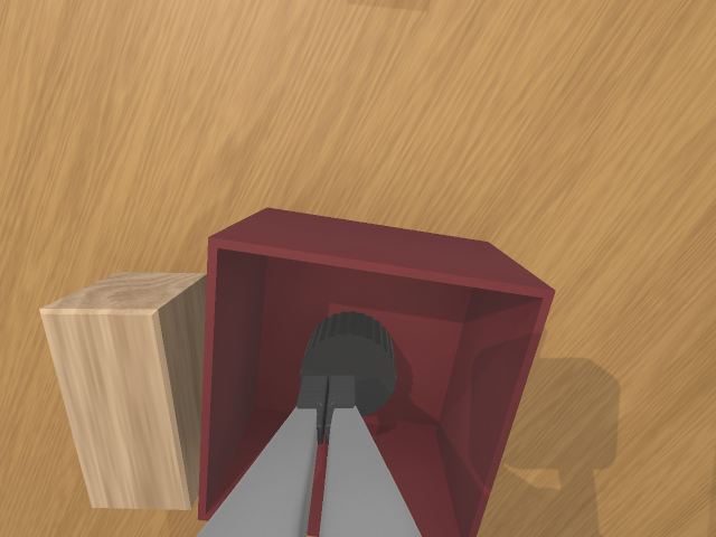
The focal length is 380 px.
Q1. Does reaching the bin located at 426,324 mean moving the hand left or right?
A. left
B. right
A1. B

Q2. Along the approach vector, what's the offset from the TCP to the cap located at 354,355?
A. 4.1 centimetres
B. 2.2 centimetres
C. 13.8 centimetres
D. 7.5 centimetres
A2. B

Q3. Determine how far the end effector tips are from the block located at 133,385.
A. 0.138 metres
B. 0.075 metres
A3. B

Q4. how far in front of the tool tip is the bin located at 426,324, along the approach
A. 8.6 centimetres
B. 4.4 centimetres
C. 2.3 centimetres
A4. B

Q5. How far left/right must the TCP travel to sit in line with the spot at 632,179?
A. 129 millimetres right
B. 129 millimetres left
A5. A

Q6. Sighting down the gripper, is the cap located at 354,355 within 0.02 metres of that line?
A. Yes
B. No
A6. A

